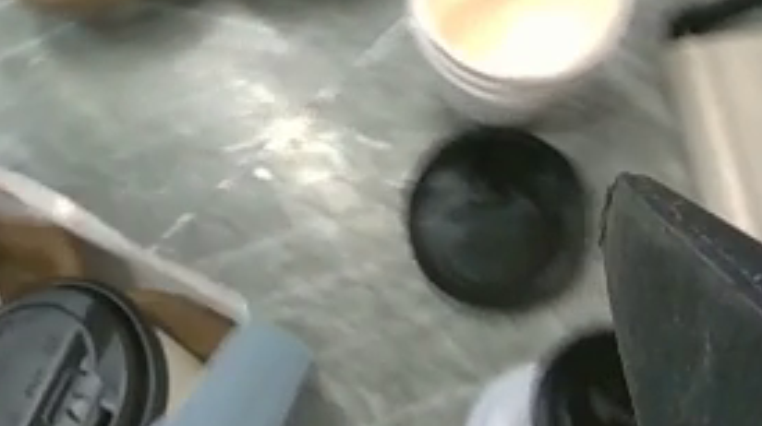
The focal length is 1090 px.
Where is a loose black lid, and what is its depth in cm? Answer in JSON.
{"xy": [497, 217], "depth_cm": 55.5}
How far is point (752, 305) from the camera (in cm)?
9.6
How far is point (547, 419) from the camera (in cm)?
50.2
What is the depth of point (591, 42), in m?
0.440
